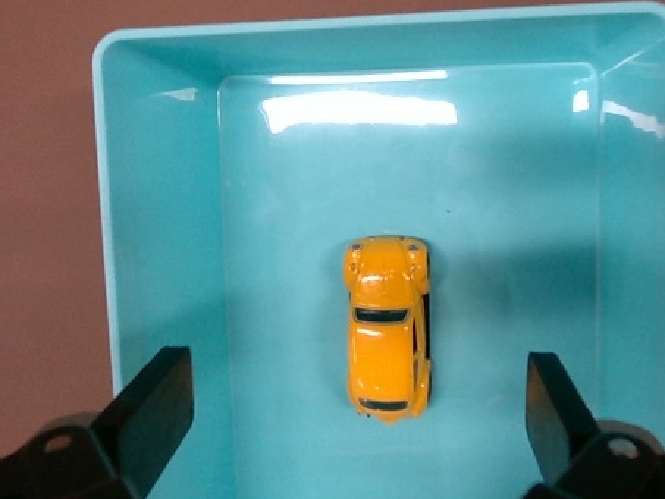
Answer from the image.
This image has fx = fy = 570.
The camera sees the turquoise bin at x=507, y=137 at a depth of 31.9 centimeters.
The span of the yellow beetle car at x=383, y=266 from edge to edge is 4.4 centimeters.
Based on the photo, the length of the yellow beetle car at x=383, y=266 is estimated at 10.1 centimeters.
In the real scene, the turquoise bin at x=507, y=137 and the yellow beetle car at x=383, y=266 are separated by 9.9 centimeters, point to point.
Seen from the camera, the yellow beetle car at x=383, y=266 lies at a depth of 30.3 centimeters.
